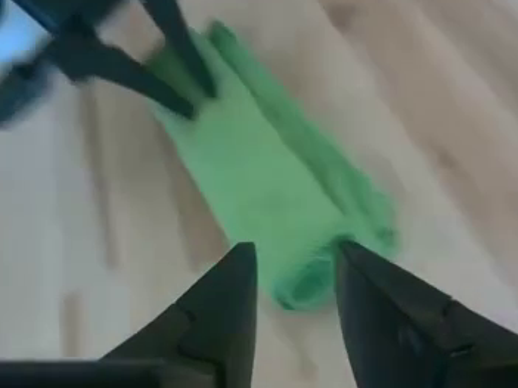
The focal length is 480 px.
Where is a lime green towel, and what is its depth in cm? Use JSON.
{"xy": [292, 198], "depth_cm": 23.0}
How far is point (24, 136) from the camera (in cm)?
39.7
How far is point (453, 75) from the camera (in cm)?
24.6
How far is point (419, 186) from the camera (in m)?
0.226
